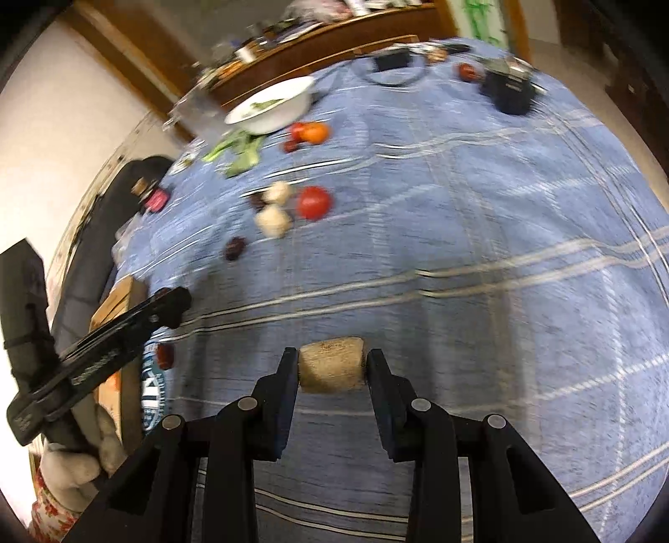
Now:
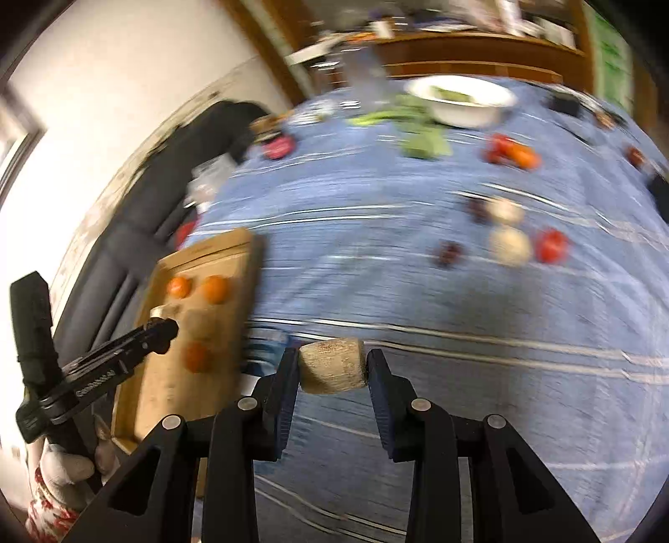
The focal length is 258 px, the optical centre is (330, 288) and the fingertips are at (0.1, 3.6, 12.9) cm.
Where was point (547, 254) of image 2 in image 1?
[304, 212]
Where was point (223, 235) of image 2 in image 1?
[119, 286]
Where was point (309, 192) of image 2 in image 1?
[170, 233]
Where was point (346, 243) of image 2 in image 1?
[180, 265]
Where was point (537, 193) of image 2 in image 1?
[316, 160]
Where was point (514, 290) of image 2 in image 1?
[282, 255]
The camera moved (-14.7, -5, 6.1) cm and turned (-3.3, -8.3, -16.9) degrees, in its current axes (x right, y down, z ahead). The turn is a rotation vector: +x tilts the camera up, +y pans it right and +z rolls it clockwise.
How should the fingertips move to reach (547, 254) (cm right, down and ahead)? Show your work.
Same point in image 1: (304, 212)
Lens distortion: too large to triangulate
Depth by eye ≈ 15.4 cm
Right of the camera ≈ 17.9 cm
Down from the camera ≈ -2.8 cm
From the fingertips = (right, down, depth) - fingertips = (17.9, -2.8, 15.4) - (0.1, 3.6, 12.9) = (17.8, -6.4, 2.5) cm
Between the fingers? no
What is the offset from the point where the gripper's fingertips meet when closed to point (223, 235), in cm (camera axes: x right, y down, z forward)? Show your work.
Same point in image 1: (119, 286)
Lens distortion: too large to triangulate
Depth by eye ≈ 30.9 cm
Right of the camera ≈ -13.9 cm
Down from the camera ≈ -6.8 cm
From the fingertips = (right, down, depth) - fingertips = (-13.9, -6.8, 30.9) - (0.1, 3.6, 12.9) = (-14.0, -10.4, 18.0) cm
Between the fingers? no
